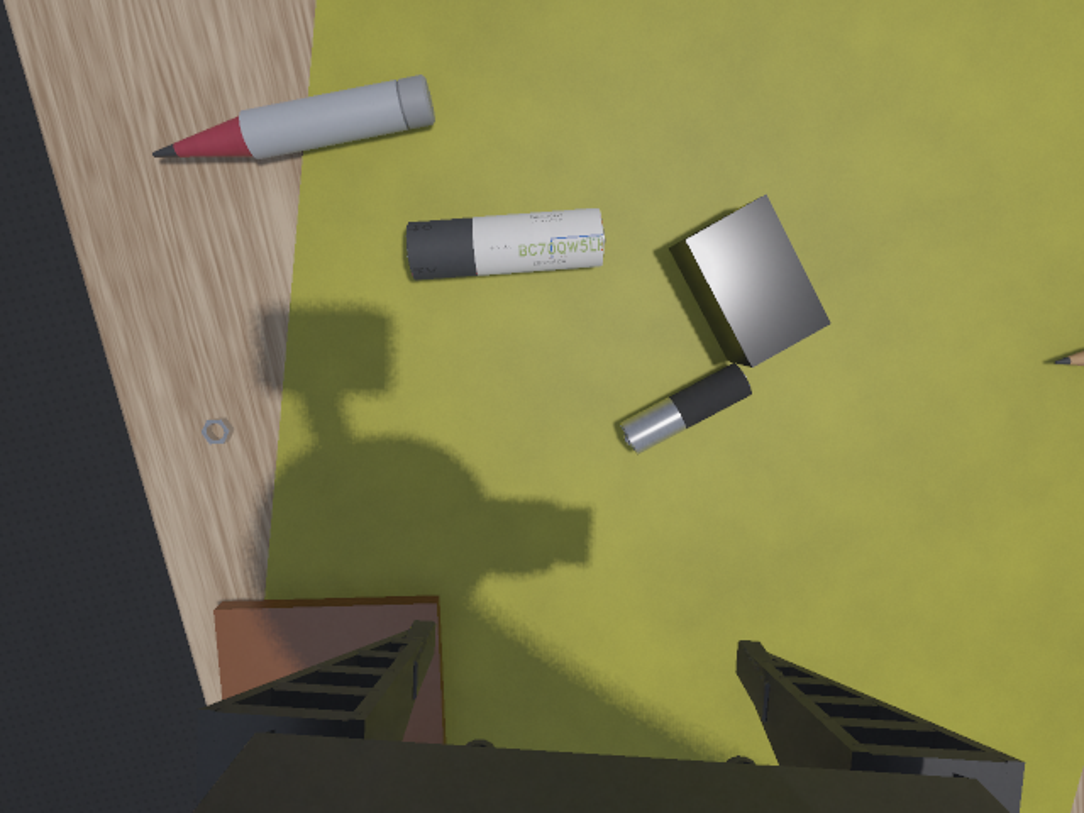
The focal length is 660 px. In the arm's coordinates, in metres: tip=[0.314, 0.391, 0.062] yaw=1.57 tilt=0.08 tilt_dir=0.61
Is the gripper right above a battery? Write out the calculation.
Battery: at (686, 409)
Spot straight below the gripper: (559, 491)
Gap right in the image ≈ 0.046 m
Gap up in the image ≈ 0.038 m
Image right, in the arm's axes = (cos(yaw), sin(yaw)) = (cos(1.57), sin(1.57)) = (0.001, 1.000)
Image up, in the arm's axes = (-sin(yaw), cos(yaw)) = (-1.000, 0.001)
Move = gap right * image right + gap up * image up = 0.046 * (0.001, 1.000) + 0.038 * (-1.000, 0.001) = (-0.038, 0.046) m
Goal = tip + move = (0.314, 0.391) + (-0.038, 0.046) = (0.276, 0.437) m
Length of the move = sqrt((-0.038)^2 + 0.046^2) = 0.060 m
Lined up (within 0.02 m)? 0.060 >= 0.02, so no
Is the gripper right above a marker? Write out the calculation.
Marker: at (314, 122)
Spot straight below the gripper: (559, 491)
Gap right in the image ≈ -0.094 m
Gap up in the image ≈ 0.133 m
Image right, in the arm's axes = (cos(yaw), sin(yaw)) = (cos(1.57), sin(1.57)) = (0.001, 1.000)
Image up, in the arm's axes = (-sin(yaw), cos(yaw)) = (-1.000, 0.001)
Move = gap right * image right + gap up * image up = -0.094 * (0.001, 1.000) + 0.133 * (-1.000, 0.001) = (-0.133, -0.094) m
Goal = tip + move = (0.314, 0.391) + (-0.133, -0.094) = (0.181, 0.297) m
Length of the move = sqrt((-0.133)^2 + (-0.094)^2) = 0.163 m
Lined up (within 0.02 m)? 0.163 >= 0.02, so no
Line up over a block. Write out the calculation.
Block: at (749, 283)
Spot straight below the gripper: (559, 491)
Gap right in the image ≈ 0.060 m
Gap up in the image ≈ 0.085 m
Image right, in the arm's axes = (cos(yaw), sin(yaw)) = (cos(1.57), sin(1.57)) = (0.001, 1.000)
Image up, in the arm's axes = (-sin(yaw), cos(yaw)) = (-1.000, 0.001)
Move = gap right * image right + gap up * image up = 0.060 * (0.001, 1.000) + 0.085 * (-1.000, 0.001) = (-0.085, 0.060) m
Goal = tip + move = (0.314, 0.391) + (-0.085, 0.060) = (0.229, 0.451) m
Length of the move = sqrt((-0.085)^2 + 0.060^2) = 0.104 m
Lined up before moving (within 0.02 m)? 0.104 >= 0.02, so no
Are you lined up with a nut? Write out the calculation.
Nut: at (212, 436)
Spot straight below the gripper: (559, 491)
Gap right in the image ≈ -0.139 m
Gap up in the image ≈ 0.016 m
Image right, in the arm's axes = (cos(yaw), sin(yaw)) = (cos(1.57), sin(1.57)) = (0.001, 1.000)
Image up, in the arm's axes = (-sin(yaw), cos(yaw)) = (-1.000, 0.001)
Move = gap right * image right + gap up * image up = -0.139 * (0.001, 1.000) + 0.016 * (-1.000, 0.001) = (-0.016, -0.139) m
Goal = tip + move = (0.314, 0.391) + (-0.016, -0.139) = (0.298, 0.252) m
Length of the move = sqrt((-0.016)^2 + (-0.139)^2) = 0.140 m
Lined up (within 0.02 m)? 0.140 >= 0.02, so no
